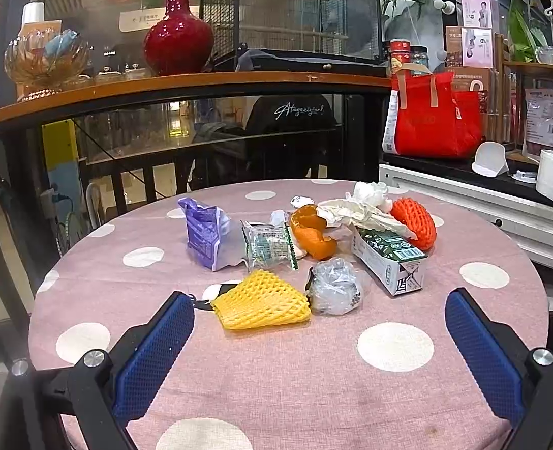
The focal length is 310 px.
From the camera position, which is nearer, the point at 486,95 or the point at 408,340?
the point at 408,340

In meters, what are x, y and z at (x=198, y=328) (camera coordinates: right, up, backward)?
(-0.082, -0.107, -0.306)

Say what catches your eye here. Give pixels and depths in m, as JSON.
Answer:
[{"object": "trash", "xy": [315, 245], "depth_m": 0.412}]

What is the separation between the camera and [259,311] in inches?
11.56

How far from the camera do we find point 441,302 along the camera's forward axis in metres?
0.306

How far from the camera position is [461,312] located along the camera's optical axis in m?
0.094

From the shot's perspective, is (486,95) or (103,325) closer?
(103,325)

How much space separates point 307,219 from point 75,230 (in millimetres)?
844

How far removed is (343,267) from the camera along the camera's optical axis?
31.6 cm

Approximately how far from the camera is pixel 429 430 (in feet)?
0.552

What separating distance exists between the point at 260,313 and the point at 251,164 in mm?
1252

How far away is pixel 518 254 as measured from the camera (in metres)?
0.368

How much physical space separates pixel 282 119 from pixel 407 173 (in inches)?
30.40

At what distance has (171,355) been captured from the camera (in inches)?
3.92

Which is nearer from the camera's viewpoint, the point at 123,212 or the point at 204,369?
the point at 204,369

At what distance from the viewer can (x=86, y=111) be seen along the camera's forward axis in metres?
0.585

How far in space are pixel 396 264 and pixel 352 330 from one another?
3.36 inches

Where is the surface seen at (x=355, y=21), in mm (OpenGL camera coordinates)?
(303, 842, -1062)
